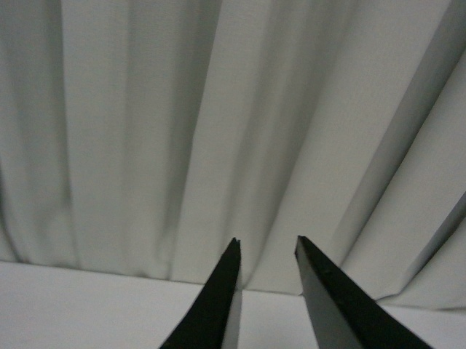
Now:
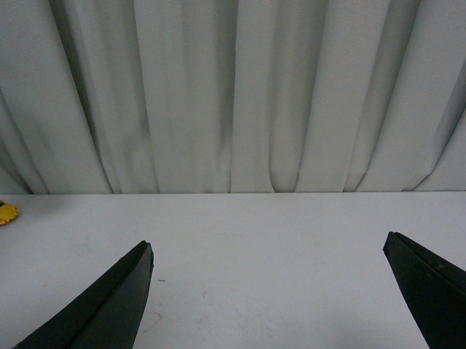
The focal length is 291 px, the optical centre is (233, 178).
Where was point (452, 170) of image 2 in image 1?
[422, 294]
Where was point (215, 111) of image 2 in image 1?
[160, 199]
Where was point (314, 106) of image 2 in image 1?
[283, 217]
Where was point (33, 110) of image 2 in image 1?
out of view
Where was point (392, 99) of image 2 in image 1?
[374, 221]
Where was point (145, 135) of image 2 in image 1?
[66, 207]
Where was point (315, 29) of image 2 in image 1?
[300, 133]
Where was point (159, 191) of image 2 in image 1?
[79, 267]
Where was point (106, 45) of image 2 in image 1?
[17, 98]
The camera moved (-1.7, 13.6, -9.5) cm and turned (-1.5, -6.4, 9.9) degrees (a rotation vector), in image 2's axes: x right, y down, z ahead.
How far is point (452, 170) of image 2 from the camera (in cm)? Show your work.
Same point in image 1: (422, 294)
Lens distortion: small
Corrected for the turn = (422, 294) rotated by (1.5, 6.4, -9.9) degrees = (488, 255)
Shift in y = 255 - 170 = 85 px
Pixels from centre = 255 - 178 = 77 px
Depth = (focal length * move down - pixels from centre * move ahead) / shift = (291 * 13.6 - 77 * (-9.5)) / 85 = (3957.6 - (-731.5)) / 85 = 4689.1 / 85 = 55.2 cm
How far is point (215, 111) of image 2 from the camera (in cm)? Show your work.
Same point in image 1: (160, 199)
Lens distortion: small
Corrected for the turn = (160, 199) rotated by (1.5, 6.4, -9.9) degrees = (198, 200)
Shift in y = 200 - 111 = 89 px
Pixels from centre = 200 - 178 = 22 px
Depth = (focal length * move down - pixels from centre * move ahead) / shift = (291 * 13.6 - 22 * (-9.5)) / 89 = (3957.6 - (-209)) / 89 = 4166.6 / 89 = 46.8 cm
